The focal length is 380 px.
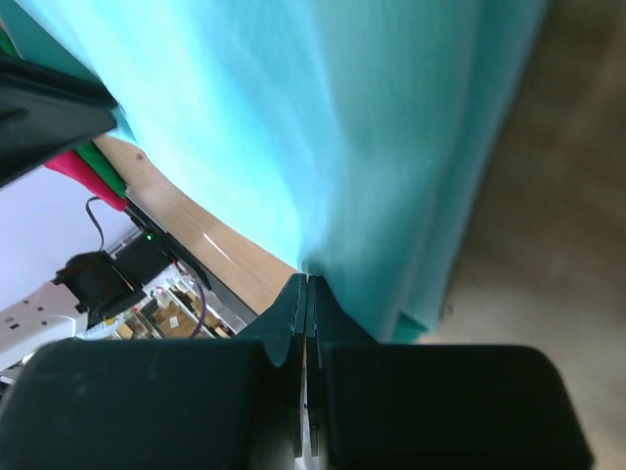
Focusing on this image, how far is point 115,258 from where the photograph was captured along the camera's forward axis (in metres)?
0.521

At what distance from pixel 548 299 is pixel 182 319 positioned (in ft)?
15.062

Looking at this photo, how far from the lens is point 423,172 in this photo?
0.072m

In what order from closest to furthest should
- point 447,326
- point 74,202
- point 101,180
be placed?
point 447,326 < point 101,180 < point 74,202

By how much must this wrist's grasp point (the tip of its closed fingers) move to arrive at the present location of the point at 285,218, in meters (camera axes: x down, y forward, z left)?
(-0.023, -0.016, 0.007)

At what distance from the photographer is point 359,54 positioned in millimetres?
64

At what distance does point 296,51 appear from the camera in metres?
0.074

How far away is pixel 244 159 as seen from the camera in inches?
5.00

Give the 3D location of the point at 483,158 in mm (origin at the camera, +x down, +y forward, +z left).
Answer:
(-12, 62, -28)

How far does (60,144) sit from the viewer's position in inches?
7.40

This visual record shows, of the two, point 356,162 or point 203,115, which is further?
point 203,115

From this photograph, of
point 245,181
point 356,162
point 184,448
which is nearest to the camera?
point 184,448

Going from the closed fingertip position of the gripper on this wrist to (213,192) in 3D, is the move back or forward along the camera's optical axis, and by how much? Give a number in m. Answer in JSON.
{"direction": "forward", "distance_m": 0.022}

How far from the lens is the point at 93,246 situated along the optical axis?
0.835 meters

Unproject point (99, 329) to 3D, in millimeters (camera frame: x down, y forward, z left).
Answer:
(125, 501, 284)

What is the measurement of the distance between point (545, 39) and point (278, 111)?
6.1 cm

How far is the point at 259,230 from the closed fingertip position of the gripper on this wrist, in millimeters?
31

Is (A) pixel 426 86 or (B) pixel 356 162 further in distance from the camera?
(B) pixel 356 162

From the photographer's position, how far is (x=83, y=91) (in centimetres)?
18.2

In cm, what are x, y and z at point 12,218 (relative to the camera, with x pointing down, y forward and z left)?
(-2.8, 67.8, 54.1)

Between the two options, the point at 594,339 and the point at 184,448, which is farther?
the point at 594,339

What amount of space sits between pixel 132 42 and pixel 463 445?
0.490 feet

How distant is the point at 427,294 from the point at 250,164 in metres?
0.068

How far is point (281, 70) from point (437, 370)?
7.0 cm

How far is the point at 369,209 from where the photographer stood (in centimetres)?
8.9

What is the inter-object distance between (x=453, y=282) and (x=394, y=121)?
4.6 centimetres

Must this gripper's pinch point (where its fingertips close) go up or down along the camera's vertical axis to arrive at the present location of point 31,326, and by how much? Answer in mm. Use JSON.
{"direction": "down", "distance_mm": 85}
